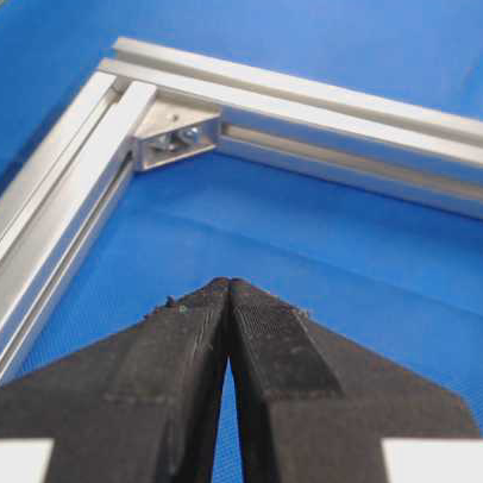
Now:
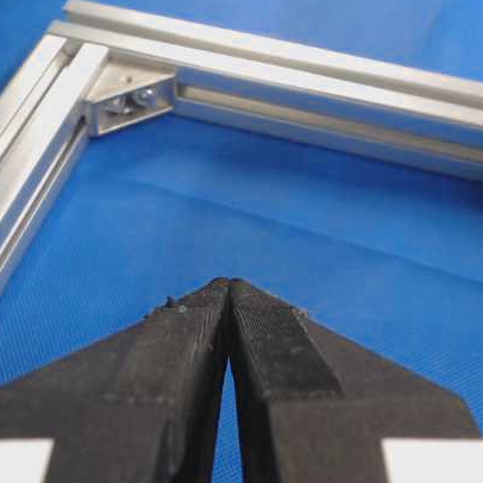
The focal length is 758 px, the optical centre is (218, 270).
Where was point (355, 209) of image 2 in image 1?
[391, 251]
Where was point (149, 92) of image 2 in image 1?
[194, 130]
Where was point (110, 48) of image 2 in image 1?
[157, 86]
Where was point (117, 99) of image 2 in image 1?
[163, 136]
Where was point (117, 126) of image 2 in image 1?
[162, 162]
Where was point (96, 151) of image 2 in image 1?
[142, 187]
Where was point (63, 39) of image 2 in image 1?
[113, 77]
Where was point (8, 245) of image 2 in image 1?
[54, 276]
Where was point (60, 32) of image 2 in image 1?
[109, 70]
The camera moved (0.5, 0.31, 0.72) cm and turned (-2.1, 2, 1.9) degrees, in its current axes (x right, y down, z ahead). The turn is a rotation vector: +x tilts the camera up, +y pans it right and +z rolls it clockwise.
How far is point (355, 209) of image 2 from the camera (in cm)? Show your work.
Match in image 1: (391, 251)
Lens distortion: small
Without the rotation = (391, 251) rotated by (2.1, -2, -1.9) degrees = (362, 218)
Disparity in y = 218 − 209 = 9 px, too small to triangulate
Estimated depth ≈ 30.9 cm
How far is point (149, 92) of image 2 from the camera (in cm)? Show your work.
Match in image 1: (194, 130)
Lens distortion: small
Without the rotation = (194, 130) rotated by (2.1, -2, -1.9) degrees = (162, 102)
Disparity in x = 162 − 149 = 13 px
Pixels from centre = 162 − 218 = -56 px
Depth = (focal length × move right − pixels from centre × move ahead) ÷ disparity = (758 × 0.5 − (-56) × 0.72) ÷ 13 = (379 − (-40.32)) ÷ 13 = 419.32 ÷ 13 = 32.3 cm
